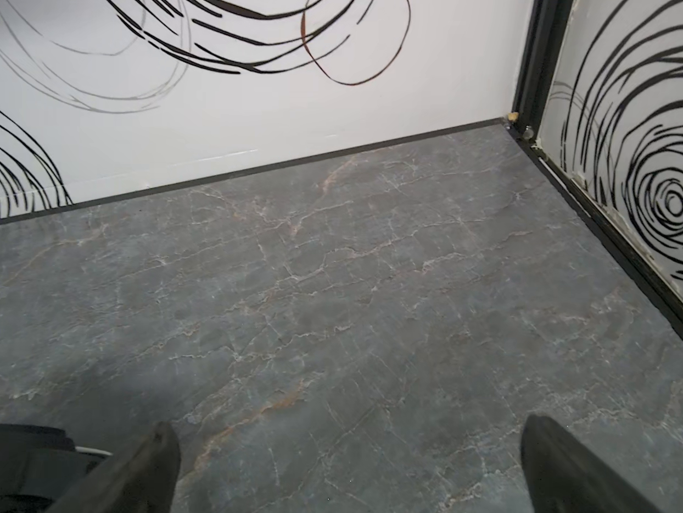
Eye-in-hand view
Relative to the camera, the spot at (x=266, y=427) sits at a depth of 10.5 in.
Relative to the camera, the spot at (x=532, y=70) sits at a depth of 16.7 in.
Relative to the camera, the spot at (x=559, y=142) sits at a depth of 17.7 in.
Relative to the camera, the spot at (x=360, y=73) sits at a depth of 16.8 in.
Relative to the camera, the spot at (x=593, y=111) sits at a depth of 15.0 in.
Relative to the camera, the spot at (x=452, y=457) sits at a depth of 9.4 in.
